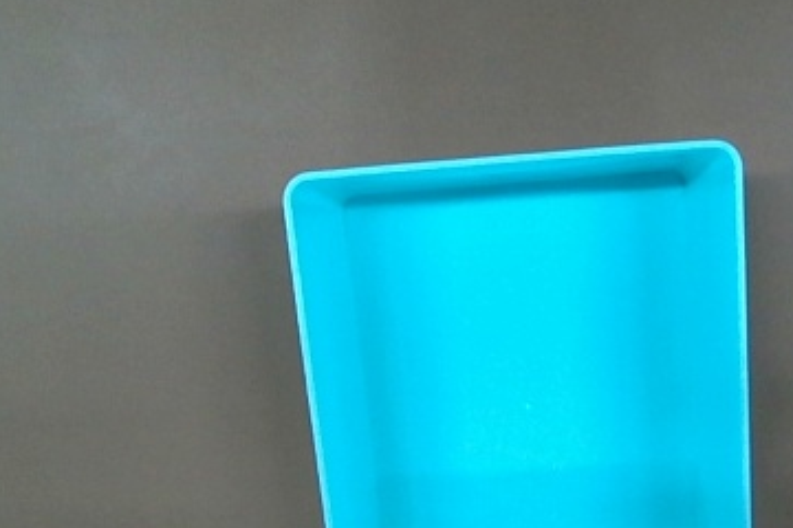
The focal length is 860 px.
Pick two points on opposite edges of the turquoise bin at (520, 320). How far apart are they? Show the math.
Real span ~ 23.8 cm
Opposite edges: (315, 449), (747, 415)
Span in pixels = sqrt((747 - 315)**2 + (449 - 415)**2) = 433 px
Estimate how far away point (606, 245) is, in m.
0.540
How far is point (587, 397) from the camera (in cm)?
55.9
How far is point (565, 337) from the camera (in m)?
0.552
